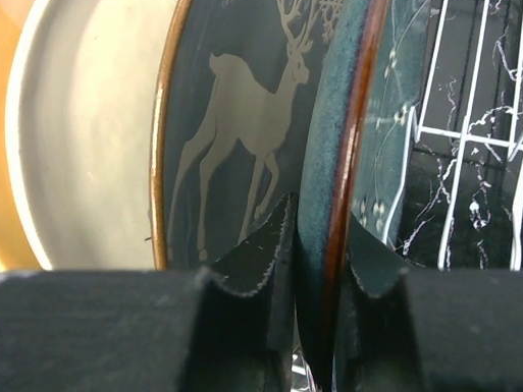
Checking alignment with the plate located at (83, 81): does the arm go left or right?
left
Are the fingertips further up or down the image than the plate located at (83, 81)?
down
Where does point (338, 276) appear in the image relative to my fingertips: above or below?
below
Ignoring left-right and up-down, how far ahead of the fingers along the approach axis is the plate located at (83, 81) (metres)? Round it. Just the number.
0.02
